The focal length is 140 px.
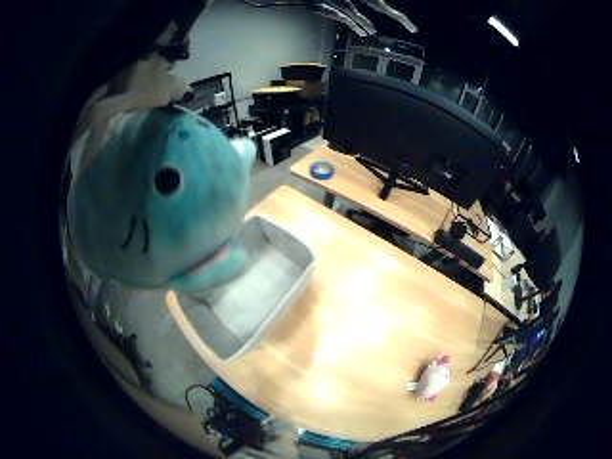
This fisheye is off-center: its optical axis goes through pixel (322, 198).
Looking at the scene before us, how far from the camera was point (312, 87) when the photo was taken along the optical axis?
2.112 metres

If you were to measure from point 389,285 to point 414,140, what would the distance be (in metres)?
0.547

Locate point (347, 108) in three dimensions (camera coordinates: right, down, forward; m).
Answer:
(0.122, -0.445, 0.530)

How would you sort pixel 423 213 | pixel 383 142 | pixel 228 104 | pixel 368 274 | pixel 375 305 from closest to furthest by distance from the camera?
pixel 375 305 → pixel 368 274 → pixel 383 142 → pixel 423 213 → pixel 228 104

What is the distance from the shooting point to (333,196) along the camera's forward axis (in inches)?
47.47

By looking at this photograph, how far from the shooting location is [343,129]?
1.997 ft

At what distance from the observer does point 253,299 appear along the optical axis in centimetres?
37.5

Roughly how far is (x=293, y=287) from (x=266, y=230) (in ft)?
0.724

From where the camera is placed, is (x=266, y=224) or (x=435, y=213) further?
(x=435, y=213)

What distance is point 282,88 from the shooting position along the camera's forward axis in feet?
6.094

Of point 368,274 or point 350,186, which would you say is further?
point 350,186

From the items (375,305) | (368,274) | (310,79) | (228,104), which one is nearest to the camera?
(375,305)

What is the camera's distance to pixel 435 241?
1.553 ft

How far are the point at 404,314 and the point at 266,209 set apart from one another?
68.2 cm

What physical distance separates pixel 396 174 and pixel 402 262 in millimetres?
356

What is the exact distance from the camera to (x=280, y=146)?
206.5 centimetres

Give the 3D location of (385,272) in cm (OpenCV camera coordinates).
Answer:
(24.1, 22.4, 47.0)

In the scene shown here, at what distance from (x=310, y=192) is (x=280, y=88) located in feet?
6.130

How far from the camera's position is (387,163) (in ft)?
1.907

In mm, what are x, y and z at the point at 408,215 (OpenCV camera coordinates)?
(389, 18, 564)

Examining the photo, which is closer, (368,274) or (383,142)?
(368,274)

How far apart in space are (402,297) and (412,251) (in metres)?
1.077

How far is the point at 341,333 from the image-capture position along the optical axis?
33.8 cm
